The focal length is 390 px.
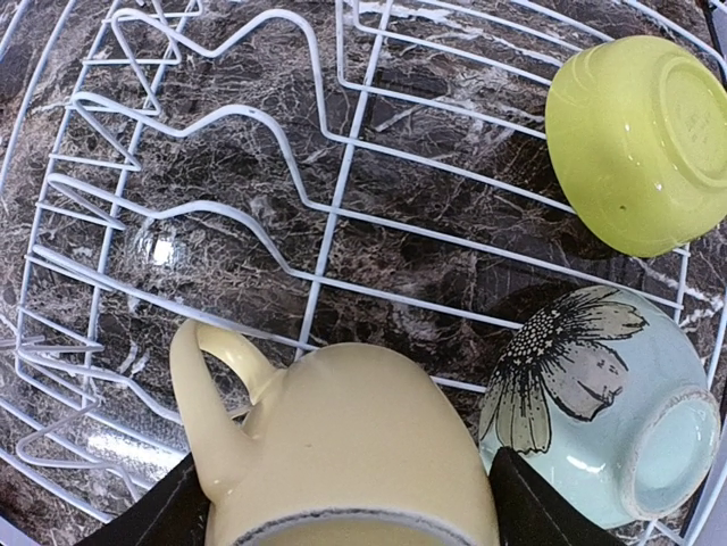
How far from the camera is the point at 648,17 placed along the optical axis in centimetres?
18.0

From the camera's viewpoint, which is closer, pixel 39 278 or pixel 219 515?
pixel 219 515

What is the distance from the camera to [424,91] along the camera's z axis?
0.610ft

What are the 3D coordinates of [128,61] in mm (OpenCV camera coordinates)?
(-141, -133, 192)

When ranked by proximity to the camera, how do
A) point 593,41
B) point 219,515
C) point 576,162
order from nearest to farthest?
point 219,515
point 576,162
point 593,41

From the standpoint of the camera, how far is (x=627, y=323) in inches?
4.88

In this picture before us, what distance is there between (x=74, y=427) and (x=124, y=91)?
0.701 ft

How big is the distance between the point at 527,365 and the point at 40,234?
0.282 meters

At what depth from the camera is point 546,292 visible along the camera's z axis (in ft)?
0.604

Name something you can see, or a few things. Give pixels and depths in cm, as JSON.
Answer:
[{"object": "pale yellow mug", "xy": [353, 445], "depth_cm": 7.2}]

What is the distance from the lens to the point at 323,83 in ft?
0.615

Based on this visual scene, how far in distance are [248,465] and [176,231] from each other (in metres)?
0.154

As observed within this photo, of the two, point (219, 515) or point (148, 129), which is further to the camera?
point (148, 129)

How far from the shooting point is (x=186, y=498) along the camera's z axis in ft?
0.237

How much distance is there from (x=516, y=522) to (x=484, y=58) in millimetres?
213

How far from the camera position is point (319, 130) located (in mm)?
187

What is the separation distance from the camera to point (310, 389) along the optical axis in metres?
0.093

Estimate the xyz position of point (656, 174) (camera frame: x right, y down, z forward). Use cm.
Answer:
(11.9, -3.9, 11.8)
